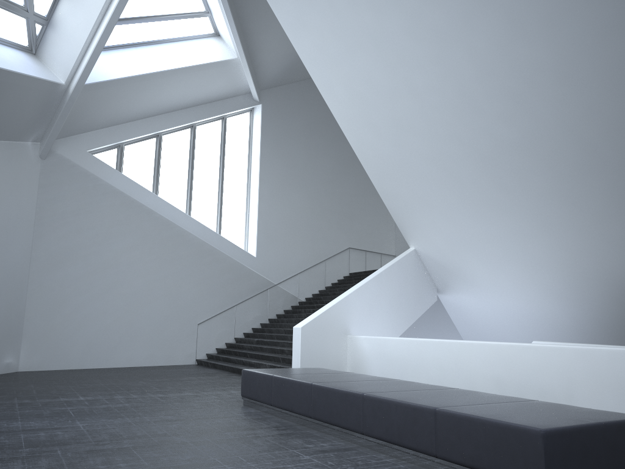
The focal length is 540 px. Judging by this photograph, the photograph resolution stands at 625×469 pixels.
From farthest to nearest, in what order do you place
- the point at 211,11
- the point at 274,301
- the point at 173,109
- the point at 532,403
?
the point at 274,301
the point at 173,109
the point at 211,11
the point at 532,403

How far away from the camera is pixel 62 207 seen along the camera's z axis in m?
14.9

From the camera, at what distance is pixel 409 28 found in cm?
950

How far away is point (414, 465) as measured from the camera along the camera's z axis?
5165 mm

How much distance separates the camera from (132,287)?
16.1m

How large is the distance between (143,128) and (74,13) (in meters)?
4.91

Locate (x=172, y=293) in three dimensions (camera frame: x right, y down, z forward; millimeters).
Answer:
(-4407, 1853, 17030)

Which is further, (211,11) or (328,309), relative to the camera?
(211,11)

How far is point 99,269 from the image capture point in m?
15.4

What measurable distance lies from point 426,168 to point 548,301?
14.9 ft

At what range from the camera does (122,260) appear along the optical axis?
15955 millimetres

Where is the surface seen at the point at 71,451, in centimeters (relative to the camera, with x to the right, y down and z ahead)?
(-242, 218, 543)

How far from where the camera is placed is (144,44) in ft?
51.3

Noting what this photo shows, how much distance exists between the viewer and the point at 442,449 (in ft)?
16.0

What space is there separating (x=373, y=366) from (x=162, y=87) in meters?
10.2

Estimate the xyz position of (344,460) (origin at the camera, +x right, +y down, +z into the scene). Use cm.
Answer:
(31, 221, 530)

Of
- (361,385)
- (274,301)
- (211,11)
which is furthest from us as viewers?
(274,301)

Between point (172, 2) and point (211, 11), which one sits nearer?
point (172, 2)

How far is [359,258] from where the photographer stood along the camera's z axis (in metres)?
23.9

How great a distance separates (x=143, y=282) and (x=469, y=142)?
10481 mm

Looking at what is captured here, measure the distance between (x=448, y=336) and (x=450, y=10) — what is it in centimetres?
1605

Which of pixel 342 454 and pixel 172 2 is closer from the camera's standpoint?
pixel 342 454

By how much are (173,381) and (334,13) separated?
8.52 m
